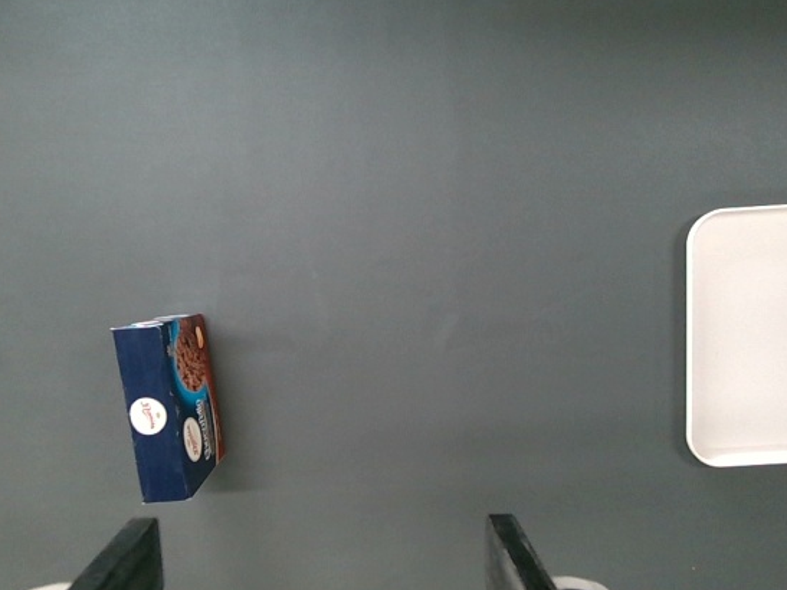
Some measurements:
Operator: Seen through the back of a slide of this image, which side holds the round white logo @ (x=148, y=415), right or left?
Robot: Right.
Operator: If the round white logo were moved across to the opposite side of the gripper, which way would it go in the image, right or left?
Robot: Right.
